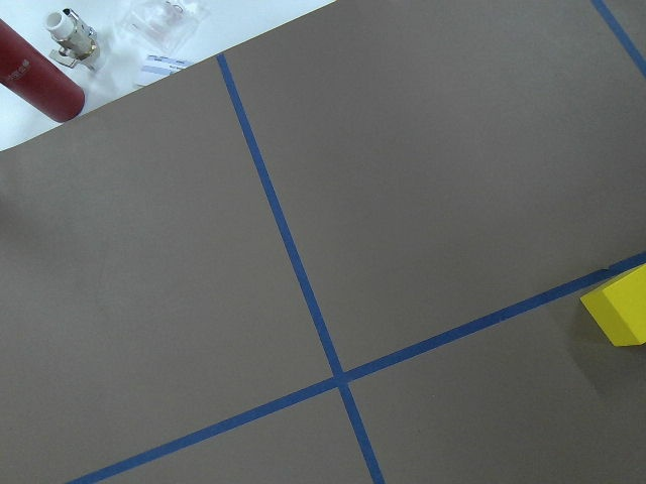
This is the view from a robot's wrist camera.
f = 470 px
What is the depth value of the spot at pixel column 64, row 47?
~66.6 centimetres

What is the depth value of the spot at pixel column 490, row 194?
~46.7 centimetres

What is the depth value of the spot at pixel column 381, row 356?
~44.8 centimetres

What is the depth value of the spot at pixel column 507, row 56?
~49.9 centimetres

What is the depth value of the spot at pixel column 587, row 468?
~39.9 centimetres

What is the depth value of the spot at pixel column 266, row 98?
~53.5 centimetres

